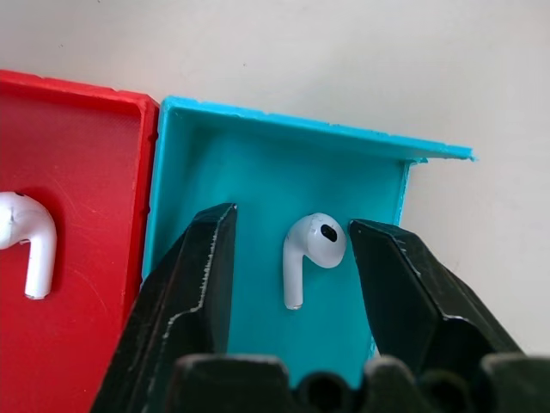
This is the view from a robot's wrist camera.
Out of the spot at x=446, y=310 and the spot at x=460, y=90, which is closer in? spot at x=446, y=310
Need depth of the spot at x=74, y=119 from the camera. (in inches) Just the number. 4.0
need distance the spot at x=446, y=310 to the spot at x=296, y=33
(in inches) Just the number. 3.7
Need depth of the spot at x=85, y=51 from the camera. (in inches) Just the number. 4.1
Estimate the distance between the camera and the spot at x=497, y=224. (in inches) Just the number. 5.0
I want to know how far the spot at x=296, y=33 is from the camera. (in inches) Just the number. 4.4
Is the spot at x=351, y=20 less than 6.5 in away from where the picture was taken? Answer yes or no. yes
